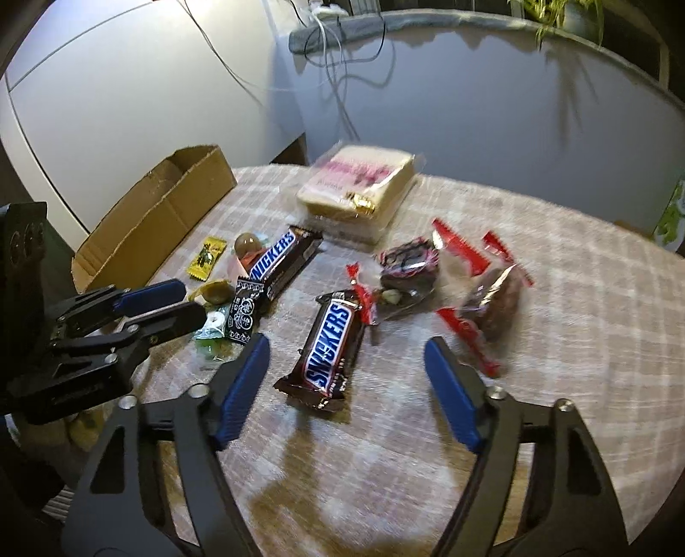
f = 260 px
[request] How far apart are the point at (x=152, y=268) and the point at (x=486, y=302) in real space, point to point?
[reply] 32.6 cm.
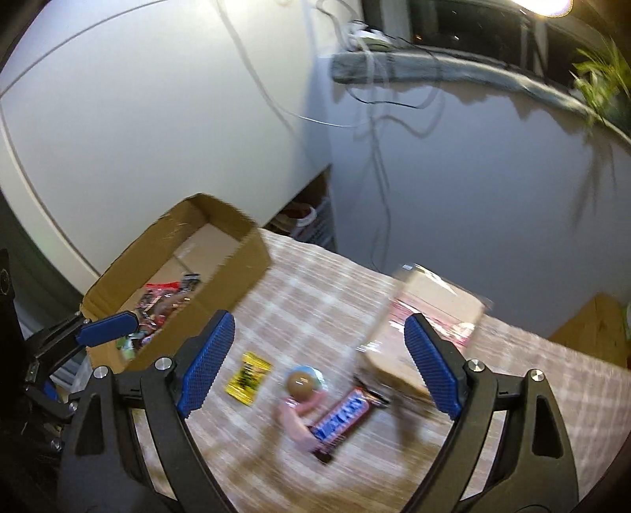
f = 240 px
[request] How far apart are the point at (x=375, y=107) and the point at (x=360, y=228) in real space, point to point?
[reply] 41.7 cm.
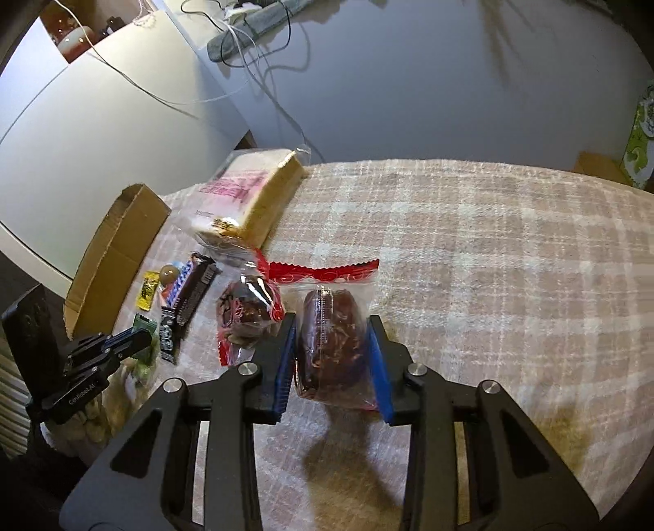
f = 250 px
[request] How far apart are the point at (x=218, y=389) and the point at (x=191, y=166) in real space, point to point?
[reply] 63.1 cm.
